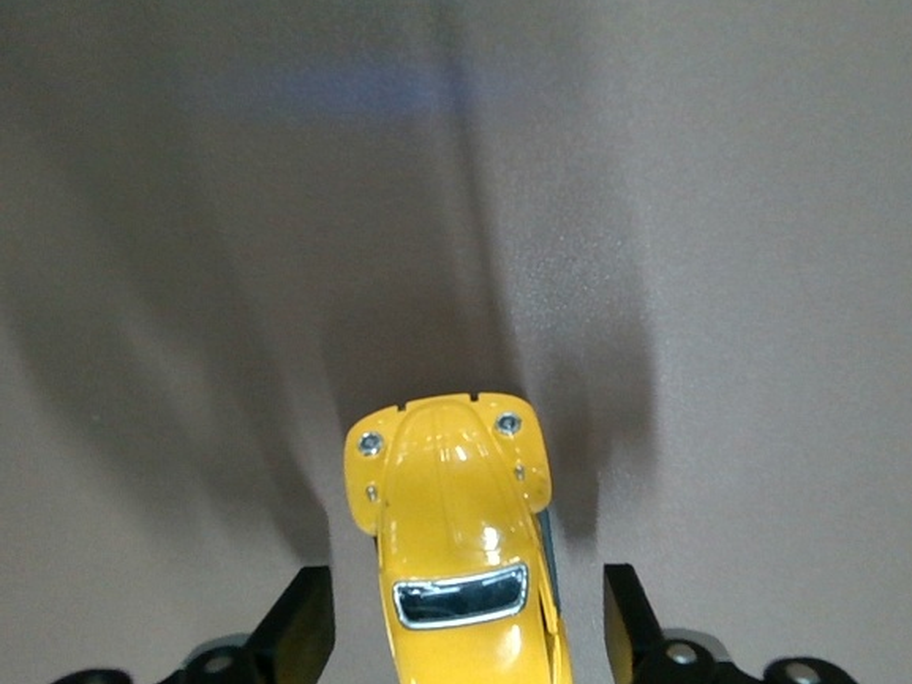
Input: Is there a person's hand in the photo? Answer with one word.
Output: No
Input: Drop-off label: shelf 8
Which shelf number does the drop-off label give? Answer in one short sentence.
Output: The drop-off label gives shelf 8.
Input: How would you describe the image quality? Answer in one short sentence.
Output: The image is somewhat grainy, with soft shadows across the surface.
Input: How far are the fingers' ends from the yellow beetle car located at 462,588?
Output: 2.7 centimeters
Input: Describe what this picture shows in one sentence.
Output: A yellow toy car sits on a plain grey surface between the two black jaws of a gripper, with soft shadows stretching out beyond it.
